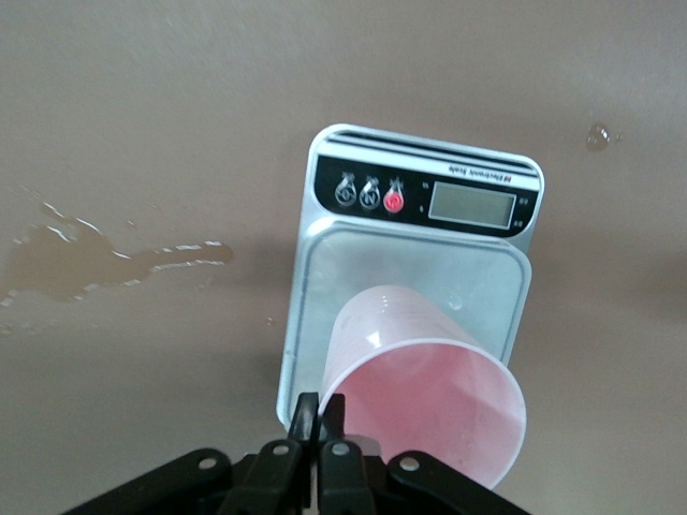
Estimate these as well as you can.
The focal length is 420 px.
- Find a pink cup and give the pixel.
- (424, 392)
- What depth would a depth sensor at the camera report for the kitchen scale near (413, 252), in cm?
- Looks like 24.0 centimeters.
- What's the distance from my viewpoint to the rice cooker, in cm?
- I don't see a rice cooker.
